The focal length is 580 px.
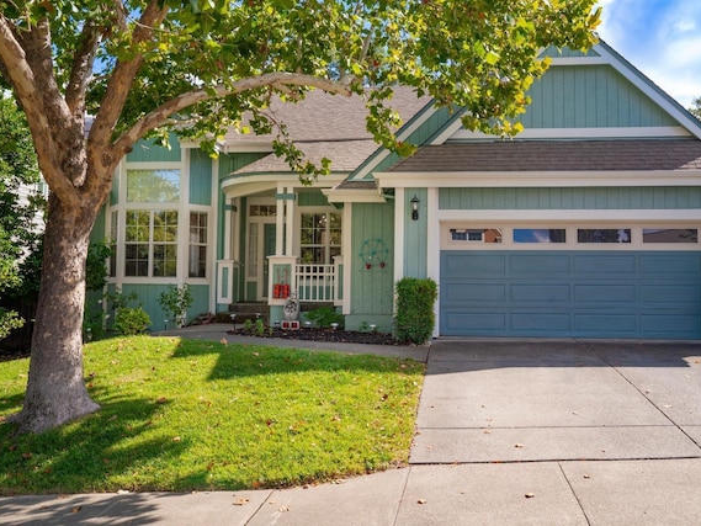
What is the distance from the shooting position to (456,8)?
6874 mm

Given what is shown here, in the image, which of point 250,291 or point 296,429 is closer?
point 296,429

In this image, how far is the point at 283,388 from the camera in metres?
7.16

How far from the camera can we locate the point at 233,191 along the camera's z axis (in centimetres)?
1398

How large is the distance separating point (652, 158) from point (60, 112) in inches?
376

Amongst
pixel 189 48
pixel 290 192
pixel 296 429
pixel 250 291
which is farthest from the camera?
pixel 250 291

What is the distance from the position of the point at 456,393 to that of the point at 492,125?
20.1 ft

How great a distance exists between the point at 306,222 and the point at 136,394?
317 inches

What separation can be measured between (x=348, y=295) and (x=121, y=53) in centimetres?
682

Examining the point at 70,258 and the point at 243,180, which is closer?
the point at 70,258

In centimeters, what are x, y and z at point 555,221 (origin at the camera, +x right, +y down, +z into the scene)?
(379, -78, 1068)

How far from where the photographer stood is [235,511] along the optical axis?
445 centimetres

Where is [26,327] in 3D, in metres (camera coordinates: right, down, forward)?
(-7.43, 1.47, 13.59)

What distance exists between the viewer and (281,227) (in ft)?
42.1

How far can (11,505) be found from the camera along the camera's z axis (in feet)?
16.0

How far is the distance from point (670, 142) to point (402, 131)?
512cm

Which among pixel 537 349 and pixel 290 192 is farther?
pixel 290 192

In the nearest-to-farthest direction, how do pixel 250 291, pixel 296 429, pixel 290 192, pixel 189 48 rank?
pixel 296 429 < pixel 189 48 < pixel 290 192 < pixel 250 291

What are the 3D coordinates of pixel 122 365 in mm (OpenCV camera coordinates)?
(-3351, 1505, 8670)

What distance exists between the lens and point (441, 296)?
35.8 feet

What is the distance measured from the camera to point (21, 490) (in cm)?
517

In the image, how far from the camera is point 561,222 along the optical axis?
35.2 ft

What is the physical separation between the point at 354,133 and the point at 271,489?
11356 mm
